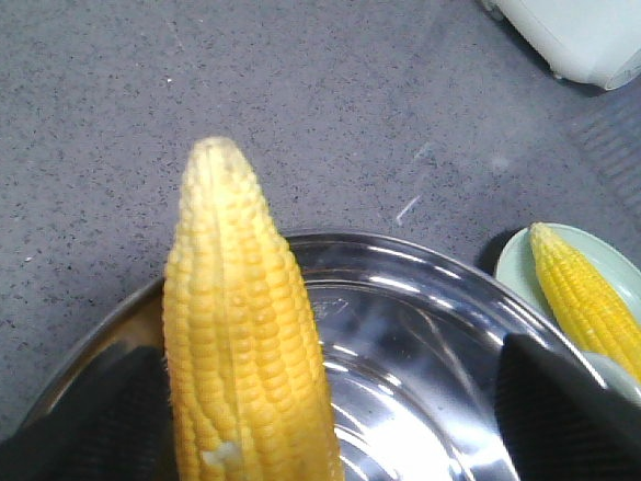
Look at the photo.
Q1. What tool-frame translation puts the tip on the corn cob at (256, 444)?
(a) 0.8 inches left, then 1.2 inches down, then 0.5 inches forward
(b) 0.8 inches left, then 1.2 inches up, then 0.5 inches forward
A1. a

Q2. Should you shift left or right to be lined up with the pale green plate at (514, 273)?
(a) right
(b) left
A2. a

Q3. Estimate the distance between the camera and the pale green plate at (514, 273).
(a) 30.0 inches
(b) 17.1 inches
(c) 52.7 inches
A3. b

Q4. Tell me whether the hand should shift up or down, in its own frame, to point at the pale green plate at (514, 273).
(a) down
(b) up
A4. a

